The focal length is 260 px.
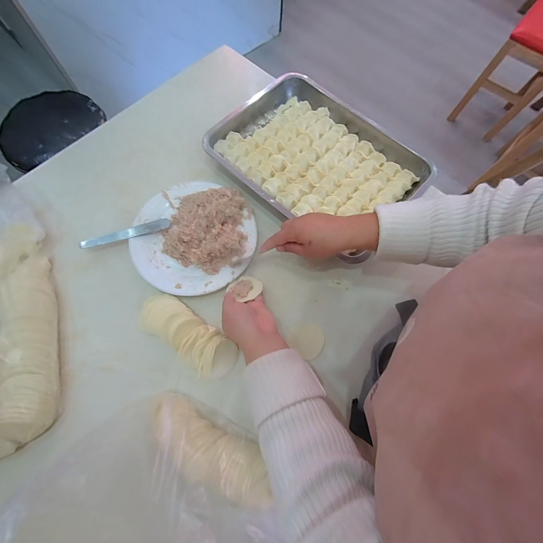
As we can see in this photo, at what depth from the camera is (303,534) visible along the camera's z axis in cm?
21.8

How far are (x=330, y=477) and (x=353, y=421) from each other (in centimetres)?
14.1

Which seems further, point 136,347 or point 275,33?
point 275,33

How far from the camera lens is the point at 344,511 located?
21.4 centimetres

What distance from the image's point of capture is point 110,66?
1.246 meters

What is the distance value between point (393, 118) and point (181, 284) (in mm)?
1854

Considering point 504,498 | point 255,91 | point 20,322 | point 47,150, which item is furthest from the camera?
point 47,150

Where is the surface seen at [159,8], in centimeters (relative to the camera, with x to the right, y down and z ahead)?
(-54.7, -128.7, 125.5)

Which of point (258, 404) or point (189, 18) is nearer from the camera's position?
point (258, 404)

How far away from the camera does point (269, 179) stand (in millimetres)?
511

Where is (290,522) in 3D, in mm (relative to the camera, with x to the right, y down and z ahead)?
(17, 224, 230)

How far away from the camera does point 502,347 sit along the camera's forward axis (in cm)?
17.5

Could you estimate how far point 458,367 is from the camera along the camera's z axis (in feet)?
0.610

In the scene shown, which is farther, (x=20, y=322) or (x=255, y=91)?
(x=255, y=91)

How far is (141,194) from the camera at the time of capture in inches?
20.87

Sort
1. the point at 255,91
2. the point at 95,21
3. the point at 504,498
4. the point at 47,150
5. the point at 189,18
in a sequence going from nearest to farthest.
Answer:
the point at 504,498, the point at 255,91, the point at 47,150, the point at 95,21, the point at 189,18

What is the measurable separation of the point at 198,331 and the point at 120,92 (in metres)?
1.570

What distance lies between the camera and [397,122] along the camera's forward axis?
1662 mm

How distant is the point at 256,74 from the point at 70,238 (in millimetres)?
577

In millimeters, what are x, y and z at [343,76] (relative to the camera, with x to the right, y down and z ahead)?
(507, -1365, 1798)

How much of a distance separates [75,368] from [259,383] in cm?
32.4

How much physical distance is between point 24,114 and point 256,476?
1.168 metres

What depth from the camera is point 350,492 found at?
24.1 centimetres
